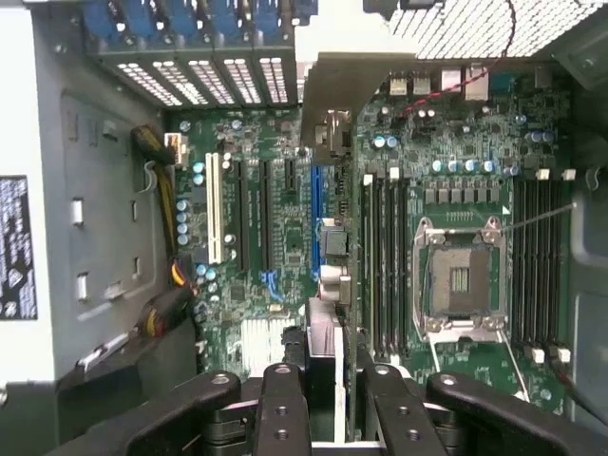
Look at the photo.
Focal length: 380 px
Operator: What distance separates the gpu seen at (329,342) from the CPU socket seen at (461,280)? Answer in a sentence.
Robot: The distance of the gpu seen at (329,342) from the CPU socket seen at (461,280) is about 21.9 cm.
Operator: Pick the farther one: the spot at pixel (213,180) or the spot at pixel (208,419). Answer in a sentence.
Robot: Seen from the camera, of the spot at pixel (213,180) and the spot at pixel (208,419) the further one is the spot at pixel (213,180).
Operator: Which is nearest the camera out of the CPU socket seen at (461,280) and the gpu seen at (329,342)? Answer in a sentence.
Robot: From the camera's viewpoint, the closer of the CPU socket seen at (461,280) and the gpu seen at (329,342) is the gpu.
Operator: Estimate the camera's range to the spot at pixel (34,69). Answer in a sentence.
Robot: From where the picture was taken, the spot at pixel (34,69) is about 15.9 cm away.
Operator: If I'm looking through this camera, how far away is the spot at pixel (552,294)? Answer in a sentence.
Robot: In camera coordinates, the spot at pixel (552,294) has a depth of 30.1 cm.
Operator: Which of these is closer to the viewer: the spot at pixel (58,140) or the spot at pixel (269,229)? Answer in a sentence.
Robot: Of the spot at pixel (269,229) and the spot at pixel (58,140), the one nearer the lens is the spot at pixel (58,140).
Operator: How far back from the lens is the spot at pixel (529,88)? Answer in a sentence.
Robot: The camera depth at the spot at pixel (529,88) is 29.4 cm.
